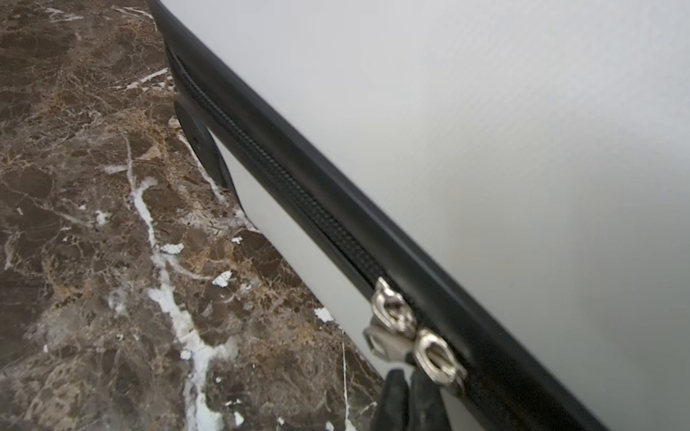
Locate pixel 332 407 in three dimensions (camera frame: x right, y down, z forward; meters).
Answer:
(-0.004, 0.085, 0.186)

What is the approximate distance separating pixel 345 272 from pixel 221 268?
5.49 inches

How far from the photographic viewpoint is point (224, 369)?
200mm

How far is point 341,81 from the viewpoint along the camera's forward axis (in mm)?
78

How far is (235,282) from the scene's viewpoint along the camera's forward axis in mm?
228

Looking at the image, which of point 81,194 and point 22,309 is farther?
point 81,194

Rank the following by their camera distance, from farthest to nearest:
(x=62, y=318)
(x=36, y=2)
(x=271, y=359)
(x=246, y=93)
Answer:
(x=36, y=2)
(x=62, y=318)
(x=271, y=359)
(x=246, y=93)

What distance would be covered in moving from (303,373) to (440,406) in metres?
0.128

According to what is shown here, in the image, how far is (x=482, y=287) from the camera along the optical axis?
0.231 ft

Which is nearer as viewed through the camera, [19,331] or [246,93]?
[246,93]

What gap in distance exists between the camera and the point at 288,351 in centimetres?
20.3

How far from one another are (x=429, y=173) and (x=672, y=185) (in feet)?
0.128

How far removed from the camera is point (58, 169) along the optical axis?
11.31 inches

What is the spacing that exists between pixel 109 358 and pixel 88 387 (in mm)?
12

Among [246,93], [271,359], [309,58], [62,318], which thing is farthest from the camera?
[62,318]

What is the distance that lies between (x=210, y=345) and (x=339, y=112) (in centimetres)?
16.4

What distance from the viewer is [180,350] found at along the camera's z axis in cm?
20.8

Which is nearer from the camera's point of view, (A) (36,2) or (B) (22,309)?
(B) (22,309)

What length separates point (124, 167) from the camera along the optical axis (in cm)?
28.7

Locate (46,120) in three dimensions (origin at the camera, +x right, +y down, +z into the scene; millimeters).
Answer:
(-225, -71, 319)

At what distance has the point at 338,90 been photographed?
0.080m

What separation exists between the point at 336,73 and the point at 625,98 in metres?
0.056

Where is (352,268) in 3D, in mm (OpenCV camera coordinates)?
(3, 14, 107)
